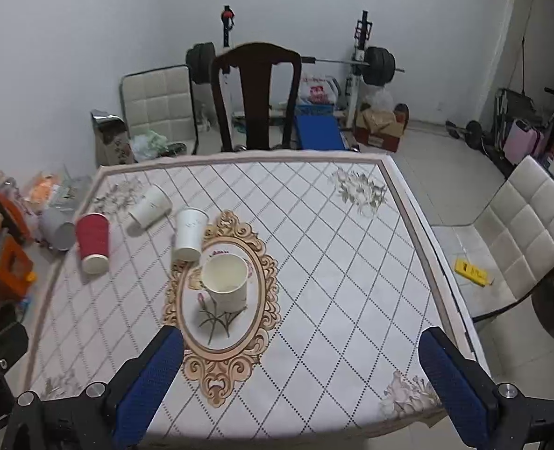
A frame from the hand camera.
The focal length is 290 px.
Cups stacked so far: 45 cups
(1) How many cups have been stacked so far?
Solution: So far, 45 cups have been stacked.
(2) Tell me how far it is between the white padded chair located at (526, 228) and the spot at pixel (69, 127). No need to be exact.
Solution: 176 cm
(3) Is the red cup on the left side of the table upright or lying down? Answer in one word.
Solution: Upright
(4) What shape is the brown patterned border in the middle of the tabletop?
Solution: An oval ring
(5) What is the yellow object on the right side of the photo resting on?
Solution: The yellow object is resting on the seat of a white chair.
